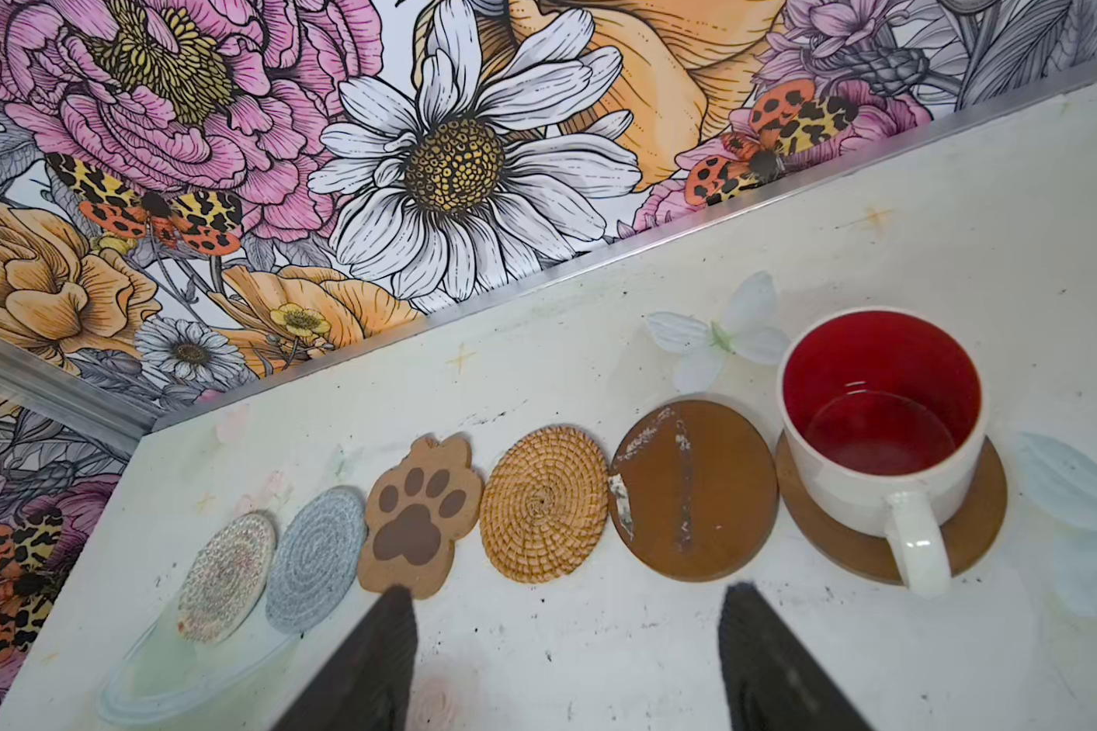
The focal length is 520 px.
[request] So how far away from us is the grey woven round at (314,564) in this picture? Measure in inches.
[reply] 17.5 inches.
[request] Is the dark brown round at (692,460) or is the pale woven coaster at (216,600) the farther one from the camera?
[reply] The pale woven coaster.
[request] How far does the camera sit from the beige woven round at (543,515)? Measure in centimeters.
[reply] 37.6 centimeters.
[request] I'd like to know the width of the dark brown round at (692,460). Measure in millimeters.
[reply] 106 millimeters.
